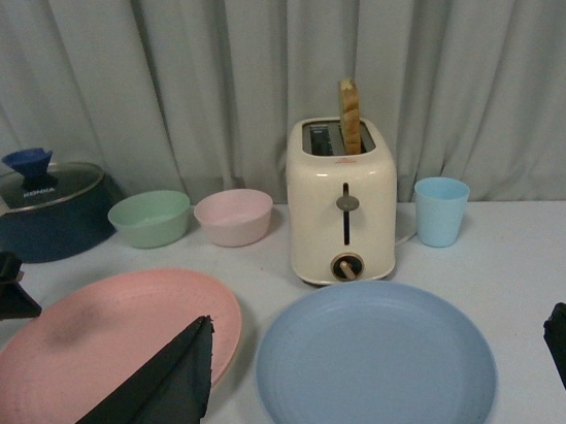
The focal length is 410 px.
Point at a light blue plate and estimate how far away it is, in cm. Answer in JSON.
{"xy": [376, 371], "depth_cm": 40.5}
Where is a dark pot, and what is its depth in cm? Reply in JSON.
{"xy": [46, 206], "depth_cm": 55.7}
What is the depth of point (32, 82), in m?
0.608
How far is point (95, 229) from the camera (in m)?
0.624
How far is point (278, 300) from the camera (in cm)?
51.4
